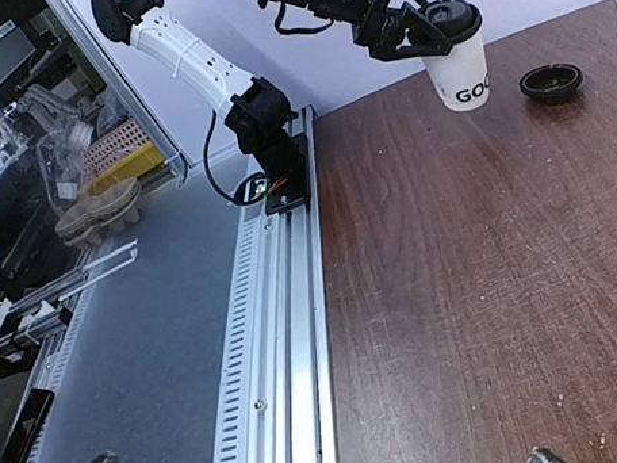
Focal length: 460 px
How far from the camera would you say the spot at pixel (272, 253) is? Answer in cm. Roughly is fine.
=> Around 59 cm
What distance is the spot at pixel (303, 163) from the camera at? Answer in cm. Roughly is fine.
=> Around 70 cm
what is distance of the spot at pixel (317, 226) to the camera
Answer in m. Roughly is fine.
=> Around 0.59 m
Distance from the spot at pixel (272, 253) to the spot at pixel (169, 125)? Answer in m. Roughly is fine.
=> Around 0.44 m
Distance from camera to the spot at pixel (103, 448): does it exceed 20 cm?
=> Yes
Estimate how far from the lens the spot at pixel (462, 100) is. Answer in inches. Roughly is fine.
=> Around 20 in
